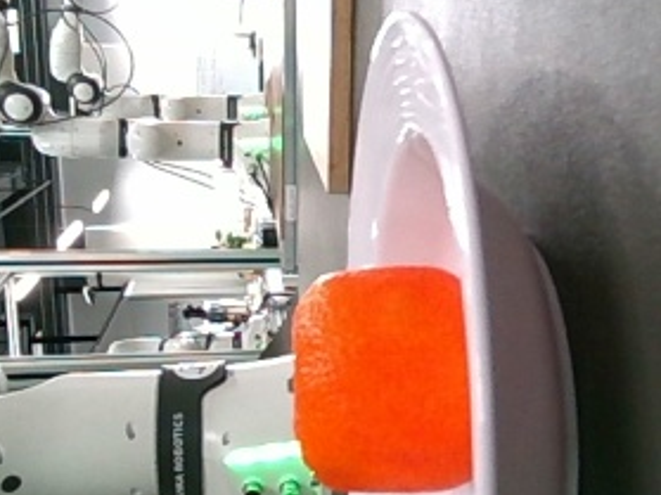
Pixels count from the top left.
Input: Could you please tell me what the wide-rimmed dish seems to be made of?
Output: Glazed ceramic or glossy plastic
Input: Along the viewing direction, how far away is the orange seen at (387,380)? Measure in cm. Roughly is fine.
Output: 23cm
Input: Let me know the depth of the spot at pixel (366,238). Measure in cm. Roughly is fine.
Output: 32cm
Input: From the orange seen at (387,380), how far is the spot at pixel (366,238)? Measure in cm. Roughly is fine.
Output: 10cm
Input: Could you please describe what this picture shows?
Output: The picture, which appears turned on its side, shows a rounded bright orange object in a shiny whitish-pink dish on a grey surface, with white robot arms and green lights in the background.
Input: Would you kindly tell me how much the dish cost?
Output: I'm sorry, but the photo doesn't show what the dish cost.
